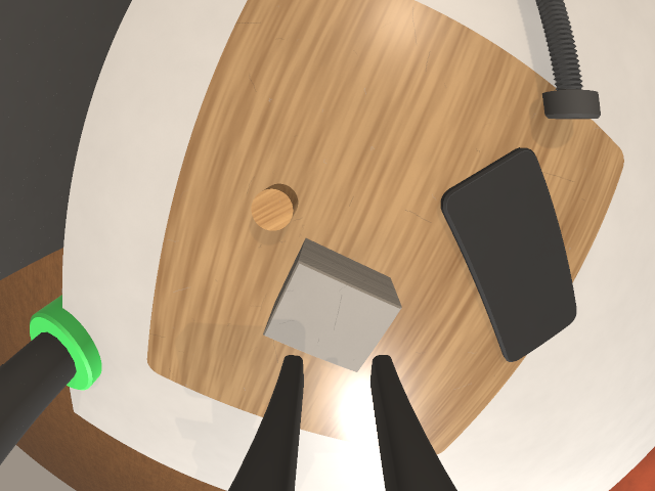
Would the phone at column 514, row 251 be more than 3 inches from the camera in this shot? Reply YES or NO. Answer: YES.
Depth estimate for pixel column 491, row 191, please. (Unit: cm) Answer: 16.6
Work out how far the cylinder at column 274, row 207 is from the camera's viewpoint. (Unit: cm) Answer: 15.8
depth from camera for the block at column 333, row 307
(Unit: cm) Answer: 15.5
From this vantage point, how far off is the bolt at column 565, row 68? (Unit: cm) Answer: 12.4
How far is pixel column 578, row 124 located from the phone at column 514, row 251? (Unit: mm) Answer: 105
